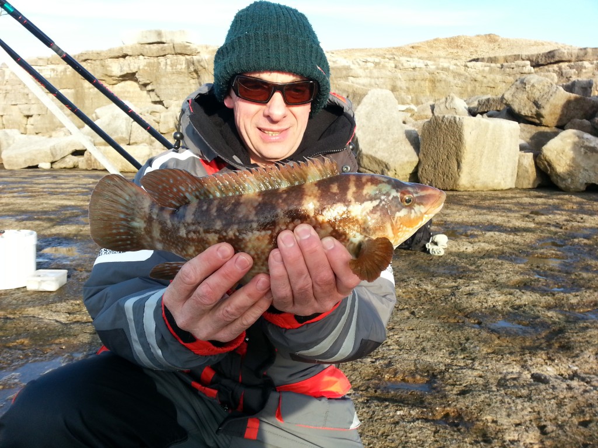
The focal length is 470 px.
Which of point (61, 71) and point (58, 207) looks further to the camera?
point (61, 71)

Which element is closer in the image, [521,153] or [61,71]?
[521,153]

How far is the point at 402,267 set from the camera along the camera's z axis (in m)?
5.85

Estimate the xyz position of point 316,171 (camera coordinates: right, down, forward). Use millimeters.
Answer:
(83, -242, 2158)

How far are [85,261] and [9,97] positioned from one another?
27.1 m

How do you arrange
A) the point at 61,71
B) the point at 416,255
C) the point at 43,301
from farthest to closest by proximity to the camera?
the point at 61,71, the point at 416,255, the point at 43,301

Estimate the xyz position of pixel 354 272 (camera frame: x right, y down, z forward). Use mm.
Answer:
(227, 198, 1892)

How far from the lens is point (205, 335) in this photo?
82.8 inches

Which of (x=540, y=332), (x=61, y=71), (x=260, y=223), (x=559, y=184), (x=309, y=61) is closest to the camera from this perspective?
(x=260, y=223)

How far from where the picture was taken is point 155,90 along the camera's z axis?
29156mm

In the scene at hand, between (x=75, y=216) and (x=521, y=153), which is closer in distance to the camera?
(x=75, y=216)

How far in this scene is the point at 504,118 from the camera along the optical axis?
14.5 m

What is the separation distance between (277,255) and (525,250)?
18.3 ft

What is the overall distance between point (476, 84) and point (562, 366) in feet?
75.3

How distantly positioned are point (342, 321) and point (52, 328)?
3.05 meters

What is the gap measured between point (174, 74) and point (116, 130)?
32.8ft

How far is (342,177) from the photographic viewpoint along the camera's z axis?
2152 mm

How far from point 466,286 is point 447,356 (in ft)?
5.39

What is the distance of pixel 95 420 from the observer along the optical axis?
6.91 ft

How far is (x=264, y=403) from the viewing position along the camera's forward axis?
2.40 m

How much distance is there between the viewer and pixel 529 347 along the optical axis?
12.3ft

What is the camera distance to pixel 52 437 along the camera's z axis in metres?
2.04

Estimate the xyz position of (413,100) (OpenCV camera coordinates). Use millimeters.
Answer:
(6081, -6579, 24797)
